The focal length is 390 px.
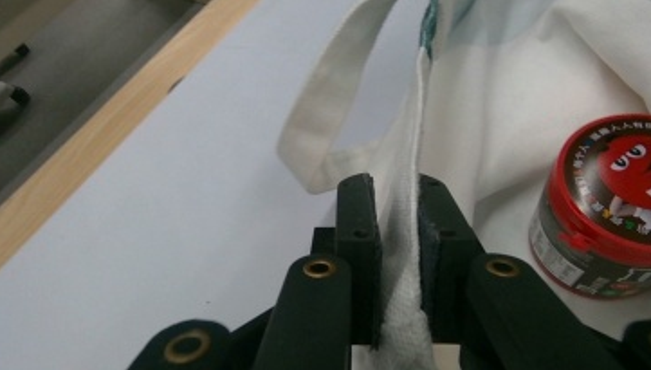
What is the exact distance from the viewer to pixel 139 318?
264 millimetres

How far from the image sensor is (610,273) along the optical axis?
0.160 m

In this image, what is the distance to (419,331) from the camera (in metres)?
0.079

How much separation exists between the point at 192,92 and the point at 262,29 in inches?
3.64

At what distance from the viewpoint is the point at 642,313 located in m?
0.185

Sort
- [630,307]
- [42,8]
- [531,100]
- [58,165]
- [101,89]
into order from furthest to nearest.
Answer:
[101,89], [42,8], [58,165], [531,100], [630,307]

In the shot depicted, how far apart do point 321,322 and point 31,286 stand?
33.2 centimetres

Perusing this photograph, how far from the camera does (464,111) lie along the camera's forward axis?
0.245 meters

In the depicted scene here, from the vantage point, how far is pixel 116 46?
62.38 inches

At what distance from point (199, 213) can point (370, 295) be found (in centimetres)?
23.6

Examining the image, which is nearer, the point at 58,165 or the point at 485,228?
the point at 485,228

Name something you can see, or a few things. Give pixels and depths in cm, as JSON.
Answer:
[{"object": "candy tub", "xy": [628, 204], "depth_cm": 14.3}]

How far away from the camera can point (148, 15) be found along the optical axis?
1639 millimetres

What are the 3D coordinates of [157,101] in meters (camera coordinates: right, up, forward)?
(-0.170, 0.084, 0.407)

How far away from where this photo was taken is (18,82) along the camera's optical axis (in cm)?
163.8

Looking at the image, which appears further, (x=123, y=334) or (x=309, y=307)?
(x=123, y=334)

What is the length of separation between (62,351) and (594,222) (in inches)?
12.55

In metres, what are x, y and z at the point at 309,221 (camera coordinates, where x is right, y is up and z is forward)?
(-0.011, -0.024, 0.265)
